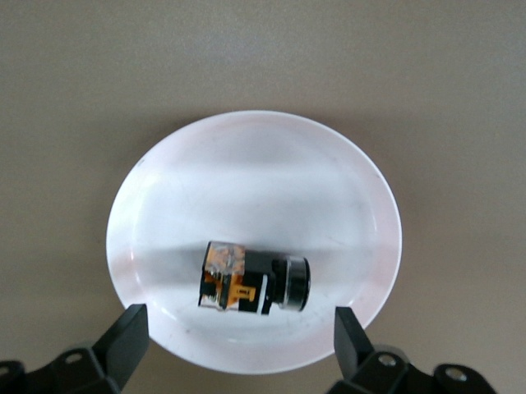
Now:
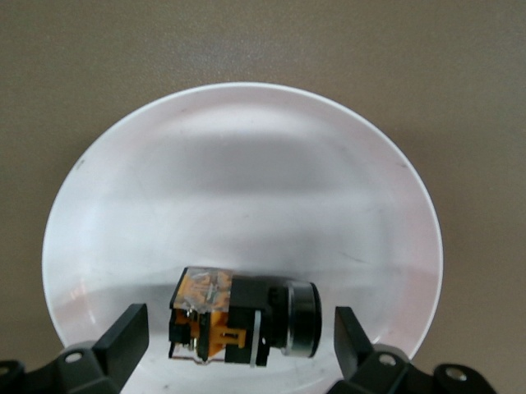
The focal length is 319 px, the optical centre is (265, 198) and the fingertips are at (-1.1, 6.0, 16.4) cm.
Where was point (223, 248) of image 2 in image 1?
[239, 228]
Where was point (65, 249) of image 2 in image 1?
[121, 224]
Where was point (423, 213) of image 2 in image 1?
[389, 210]
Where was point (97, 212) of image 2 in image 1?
[146, 197]
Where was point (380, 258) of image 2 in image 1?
[357, 241]
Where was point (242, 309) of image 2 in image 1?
[253, 273]
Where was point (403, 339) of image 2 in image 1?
[370, 303]
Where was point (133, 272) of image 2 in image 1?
[169, 242]
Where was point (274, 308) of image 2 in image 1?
[277, 274]
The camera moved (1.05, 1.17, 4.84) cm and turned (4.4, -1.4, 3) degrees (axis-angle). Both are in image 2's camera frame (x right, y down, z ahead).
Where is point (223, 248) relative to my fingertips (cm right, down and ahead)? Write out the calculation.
In image 1: (239, 228)
Lens distortion: small
With the camera's turn undone = (239, 228) rotated by (-4.4, 1.4, -3) degrees = (249, 254)
Parallax in x = 249 − 223 = 26 px
Pixels from centre = 249 − 265 = -16 px
Depth = (focal length × move right − pixels from centre × move ahead) ÷ parallax = (319 × 1.05 − (-16) × 4.84) ÷ 26 = (334.95 − (-77.44)) ÷ 26 = 412.39 ÷ 26 = 15.9 cm
Right of the camera = (x − centre x) × depth ÷ focal length = (223 − 265) × 15.9 ÷ 319 = -2.1 cm
Down from the camera = (y − centre y) × depth ÷ focal length = (248 − 198) × 15.9 ÷ 319 = 2.5 cm
From the fingertips = (right, down, depth) − fingertips = (-2.1, 2.5, 15.9) − (-1.1, 6.0, 16.4) = (-1.0, -3.5, -0.5) cm
If I closed now, would that point be between the fingertips? no
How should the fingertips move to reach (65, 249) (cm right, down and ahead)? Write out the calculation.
In image 1: (121, 224)
Lens distortion: small
With the camera's turn undone = (121, 224) rotated by (-4.4, 1.4, -3) degrees = (131, 256)
Parallax in x = 131 − 65 = 66 px
Pixels from centre = 131 − 265 = -134 px
Depth = (focal length × move right − pixels from centre × move ahead) ÷ parallax = (319 × 1.05 − (-134) × 4.84) ÷ 66 = (334.95 − (-648.56)) ÷ 66 = 983.51 ÷ 66 = 14.9 cm
Right of the camera = (x − centre x) × depth ÷ focal length = (65 − 265) × 14.9 ÷ 319 = -9.3 cm
Down from the camera = (y − centre y) × depth ÷ focal length = (249 − 198) × 14.9 ÷ 319 = 2.4 cm
From the fingertips = (right, down, depth) − fingertips = (-9.3, 2.4, 14.9) − (-1.1, 6.0, 16.4) = (-8.2, -3.6, -1.5) cm
If I closed now, would that point be between the fingertips? no
